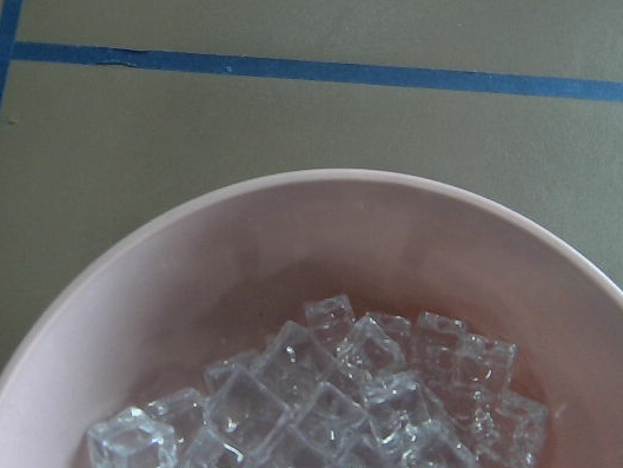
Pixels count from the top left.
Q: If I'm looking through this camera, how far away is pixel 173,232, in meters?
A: 0.156 m
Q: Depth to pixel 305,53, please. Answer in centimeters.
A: 26.7 cm
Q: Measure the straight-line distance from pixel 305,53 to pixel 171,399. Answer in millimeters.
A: 171 mm
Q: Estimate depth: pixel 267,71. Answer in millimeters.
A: 265 mm
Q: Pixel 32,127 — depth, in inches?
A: 10.1 in
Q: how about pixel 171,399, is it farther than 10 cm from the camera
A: Yes
